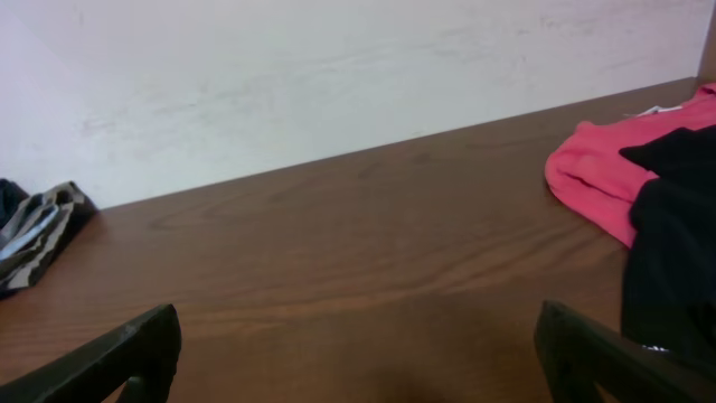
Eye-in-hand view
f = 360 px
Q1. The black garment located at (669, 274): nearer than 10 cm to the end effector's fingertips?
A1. No.

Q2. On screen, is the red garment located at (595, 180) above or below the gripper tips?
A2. Above.

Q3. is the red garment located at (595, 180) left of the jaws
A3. No.

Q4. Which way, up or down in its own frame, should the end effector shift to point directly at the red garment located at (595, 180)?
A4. Down.

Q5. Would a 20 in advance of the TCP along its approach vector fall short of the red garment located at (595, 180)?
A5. No.

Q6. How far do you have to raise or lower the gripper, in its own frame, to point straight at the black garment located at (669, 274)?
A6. Down 9.2 cm.

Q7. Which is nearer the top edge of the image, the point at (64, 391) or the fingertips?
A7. The fingertips.

